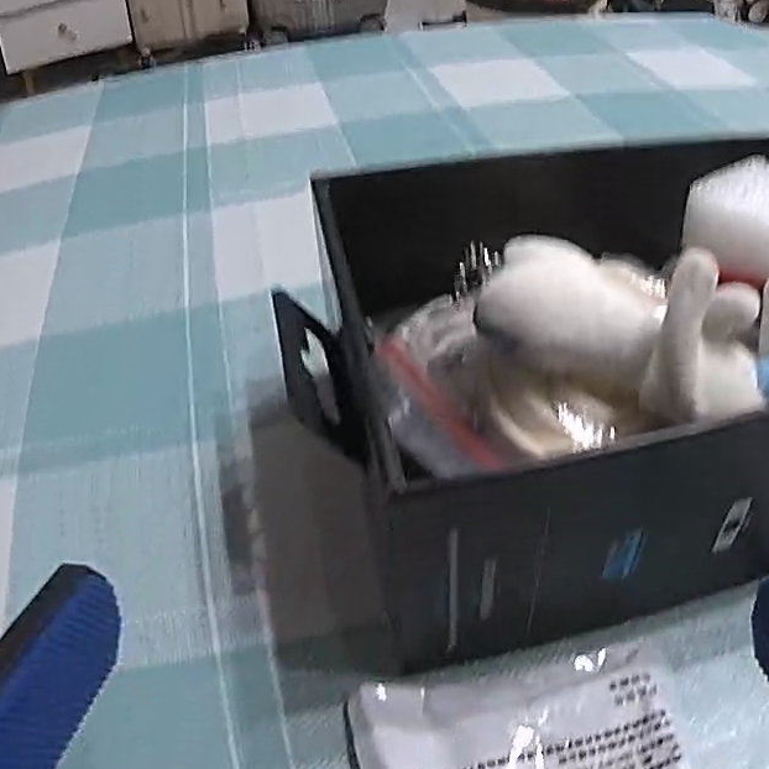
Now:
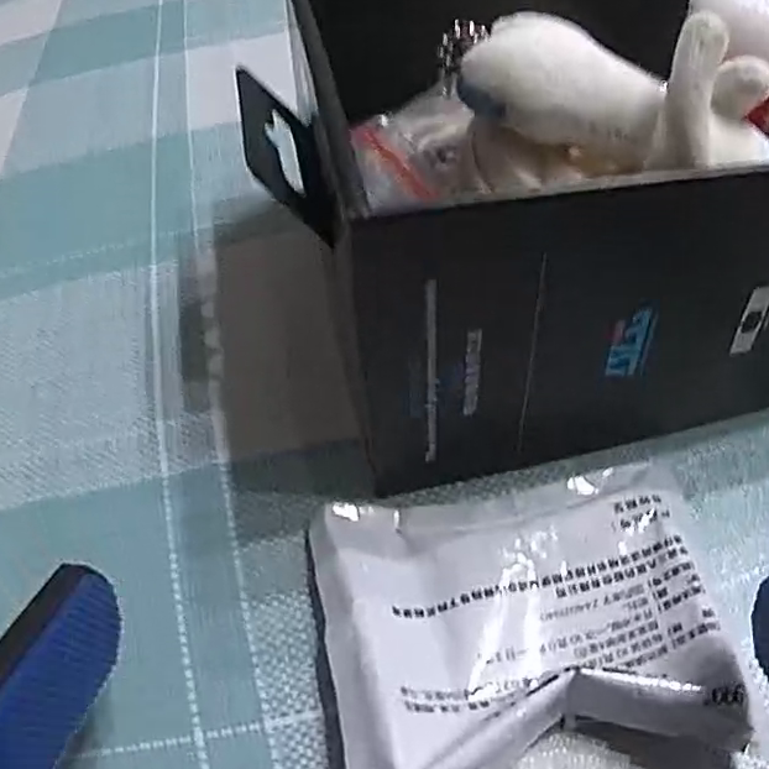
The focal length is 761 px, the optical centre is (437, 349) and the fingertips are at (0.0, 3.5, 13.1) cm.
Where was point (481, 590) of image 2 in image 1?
[495, 759]
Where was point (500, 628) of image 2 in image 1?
out of view
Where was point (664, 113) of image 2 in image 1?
[658, 349]
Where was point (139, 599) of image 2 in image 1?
[200, 763]
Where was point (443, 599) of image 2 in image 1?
[463, 766]
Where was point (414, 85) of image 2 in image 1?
[431, 292]
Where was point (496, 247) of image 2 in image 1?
[509, 504]
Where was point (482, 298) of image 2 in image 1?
[497, 538]
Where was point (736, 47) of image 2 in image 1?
[725, 271]
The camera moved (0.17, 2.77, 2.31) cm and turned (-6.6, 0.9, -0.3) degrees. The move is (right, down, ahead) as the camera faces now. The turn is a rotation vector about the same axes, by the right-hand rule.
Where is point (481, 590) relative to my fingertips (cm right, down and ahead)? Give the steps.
Same point in image 1: (495, 759)
Lens distortion: too large to triangulate
Depth ≈ 13.7 cm
Right of the camera ≈ 0.8 cm
Down from the camera ≈ 4.5 cm
From the fingertips = (right, down, depth) - fingertips = (0.8, 4.5, 13.7) - (0.0, 3.5, 13.1) = (0.8, 1.0, 0.6) cm
Between the fingers? maybe
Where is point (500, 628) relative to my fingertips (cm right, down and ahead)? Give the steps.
Same point in image 1: out of view, so can't triangulate
Depth ≈ 13.0 cm
Right of the camera ≈ 1.1 cm
Down from the camera ≈ 5.0 cm
From the fingertips = (right, down, depth) - fingertips = (1.1, 5.0, 13.0) - (0.0, 3.5, 13.1) = (1.1, 1.5, -0.1) cm
Between the fingers? maybe
